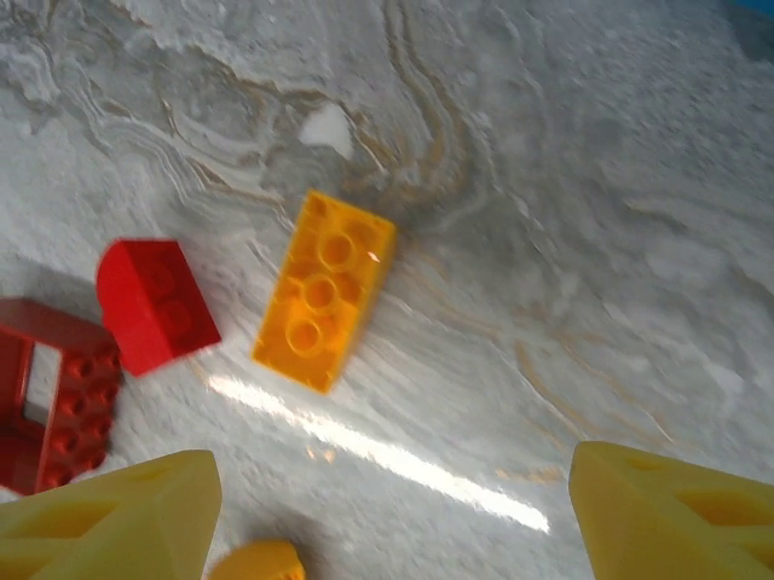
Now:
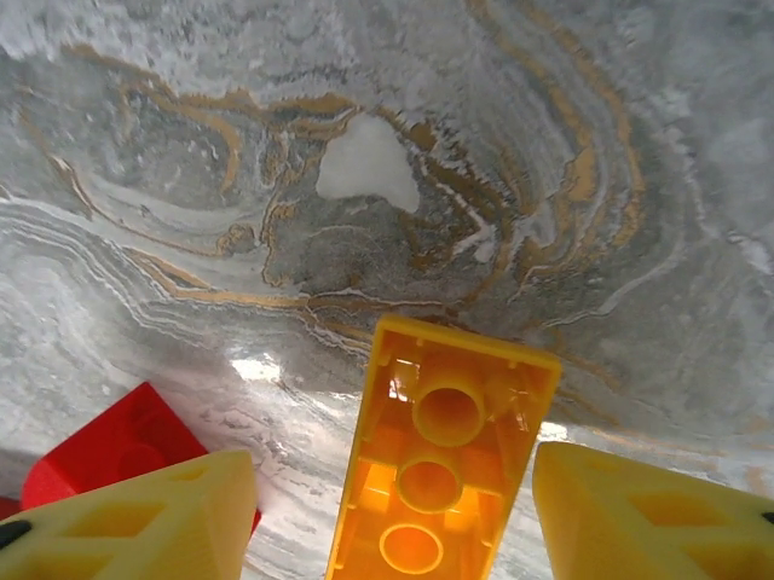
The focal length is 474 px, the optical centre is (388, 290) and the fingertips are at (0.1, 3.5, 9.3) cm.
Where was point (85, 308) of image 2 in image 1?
[153, 189]
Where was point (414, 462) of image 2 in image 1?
[315, 277]
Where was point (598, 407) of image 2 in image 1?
[433, 289]
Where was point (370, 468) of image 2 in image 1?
[291, 282]
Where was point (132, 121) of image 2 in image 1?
[210, 88]
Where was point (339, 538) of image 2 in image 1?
[265, 322]
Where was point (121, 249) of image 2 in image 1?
[184, 156]
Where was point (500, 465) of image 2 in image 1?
[359, 287]
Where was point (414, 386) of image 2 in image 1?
[322, 231]
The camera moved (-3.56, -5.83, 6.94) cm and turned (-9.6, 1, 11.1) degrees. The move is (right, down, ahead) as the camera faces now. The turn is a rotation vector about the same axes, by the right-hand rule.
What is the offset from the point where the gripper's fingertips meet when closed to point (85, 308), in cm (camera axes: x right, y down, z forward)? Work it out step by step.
In image 1: (153, 189)
Lens distortion: small
Without the rotation = (153, 189) rotated by (9.6, -1, -11.1) degrees = (108, 153)
Disparity in y = 153 - 308 = -155 px
Pixels from centre = 153 - 290 = -137 px
Depth = (focal length * move down - pixels from centre * move ahead) / disparity = (474 * (-5.83) - (-137) * 6.94) / (-155) = (-2763.42 - (-950.78)) / (-155) = -1812.64 / (-155) = 11.7 cm
Right of the camera = (x - centre x) * depth / focal length = (85 - 388) * 11.7 / 474 = -7.5 cm
Down from the camera = (y - centre y) * depth / focal length = (308 - 290) * 11.7 / 474 = 0.4 cm
From the fingertips = (right, down, depth) - fingertips = (-7.5, 0.4, 11.7) - (0.1, 3.5, 9.3) = (-7.6, -3.1, 2.4) cm
Would the fingertips close on that exact spot? no
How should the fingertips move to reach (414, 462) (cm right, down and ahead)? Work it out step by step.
In image 1: (315, 277)
Lens distortion: small
Without the rotation = (315, 277) rotated by (9.6, -1, -11.1) degrees = (296, 212)
Disparity in y = 212 - 462 = -250 px
Pixels from centre = 212 - 290 = -78 px
Depth = (focal length * move down - pixels from centre * move ahead) / disparity = (474 * (-5.83) - (-78) * 6.94) / (-250) = (-2763.42 - (-541.32)) / (-250) = -2222.1 / (-250) = 8.9 cm
Right of the camera = (x - centre x) * depth / focal length = (414 - 388) * 8.9 / 474 = 0.5 cm
Down from the camera = (y - centre y) * depth / focal length = (462 - 290) * 8.9 / 474 = 3.2 cm
From the fingertips = (right, down, depth) - fingertips = (0.5, 3.2, 8.9) - (0.1, 3.5, 9.3) = (0.4, -0.3, -0.4) cm
Would the fingertips close on that exact spot? yes
